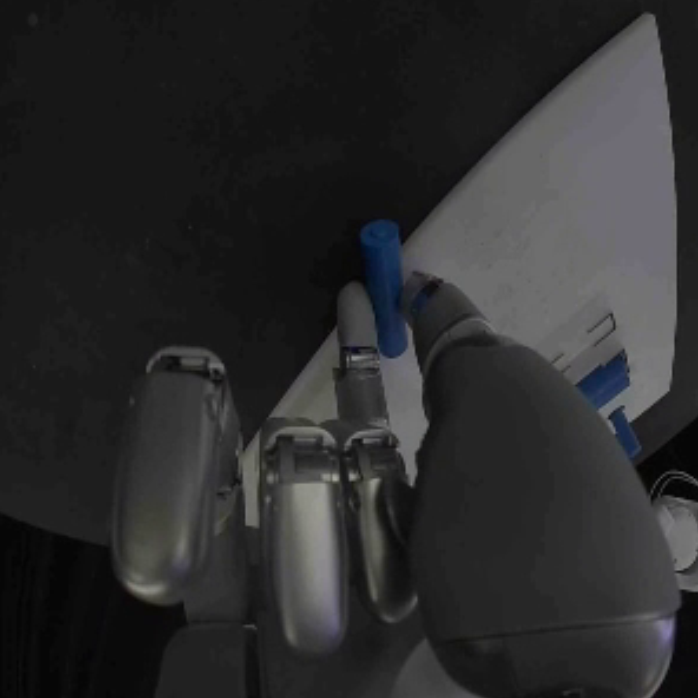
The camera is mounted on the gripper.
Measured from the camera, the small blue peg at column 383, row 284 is 0.127 m away.
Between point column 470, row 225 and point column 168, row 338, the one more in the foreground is point column 470, row 225.
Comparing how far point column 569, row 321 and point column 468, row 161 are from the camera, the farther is point column 569, row 321.
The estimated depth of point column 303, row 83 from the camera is 0.093 m.
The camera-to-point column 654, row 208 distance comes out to 0.113 m.
